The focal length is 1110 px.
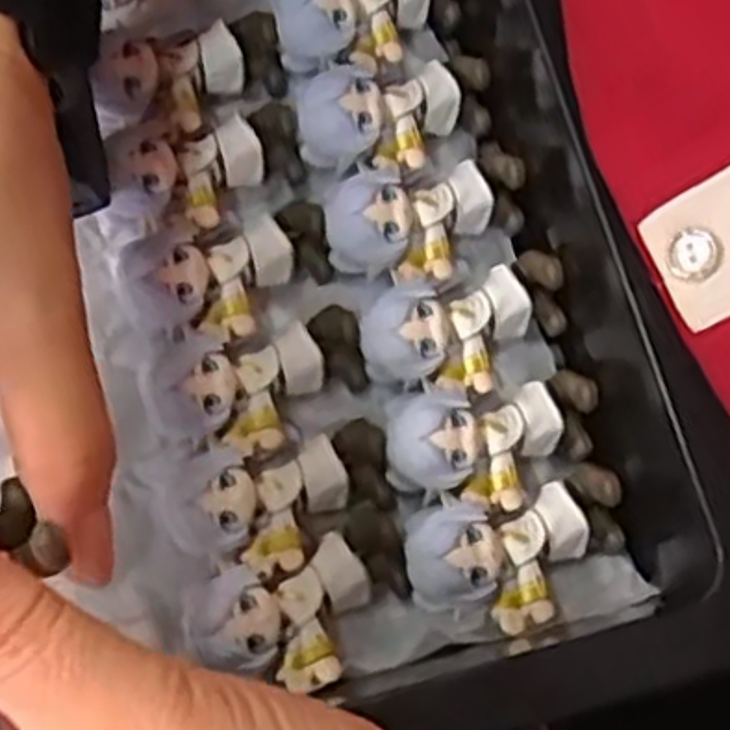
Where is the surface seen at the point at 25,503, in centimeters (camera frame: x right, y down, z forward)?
(-6.9, 2.8, 23.1)

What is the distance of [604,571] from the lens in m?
0.321

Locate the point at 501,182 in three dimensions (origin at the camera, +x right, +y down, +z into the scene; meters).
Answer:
(0.043, -0.057, 0.343)

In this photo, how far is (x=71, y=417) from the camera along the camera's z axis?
229mm

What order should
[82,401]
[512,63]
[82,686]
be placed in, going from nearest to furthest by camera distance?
[82,686] → [82,401] → [512,63]

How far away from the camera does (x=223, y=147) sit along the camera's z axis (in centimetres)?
33.4

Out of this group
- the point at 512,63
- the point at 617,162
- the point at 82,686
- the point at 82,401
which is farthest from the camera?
the point at 512,63

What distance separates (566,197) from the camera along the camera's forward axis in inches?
13.66

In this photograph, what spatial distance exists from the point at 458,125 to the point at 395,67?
27 millimetres

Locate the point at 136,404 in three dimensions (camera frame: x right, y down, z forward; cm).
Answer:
(-6.9, 1.2, 34.0)

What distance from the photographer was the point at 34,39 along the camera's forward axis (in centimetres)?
25.0

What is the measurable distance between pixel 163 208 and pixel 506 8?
5.22 inches

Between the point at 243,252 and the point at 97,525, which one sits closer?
the point at 97,525

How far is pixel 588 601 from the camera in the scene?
319mm

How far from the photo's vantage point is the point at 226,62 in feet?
1.134

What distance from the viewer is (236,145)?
33.4cm

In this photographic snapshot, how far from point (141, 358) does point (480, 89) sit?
136 mm

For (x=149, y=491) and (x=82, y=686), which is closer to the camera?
(x=82, y=686)

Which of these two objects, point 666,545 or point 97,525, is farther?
point 666,545

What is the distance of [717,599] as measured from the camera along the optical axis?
259mm

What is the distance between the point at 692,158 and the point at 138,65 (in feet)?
0.560

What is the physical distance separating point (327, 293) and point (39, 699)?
18.0 cm

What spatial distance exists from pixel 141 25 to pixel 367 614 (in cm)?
20.0
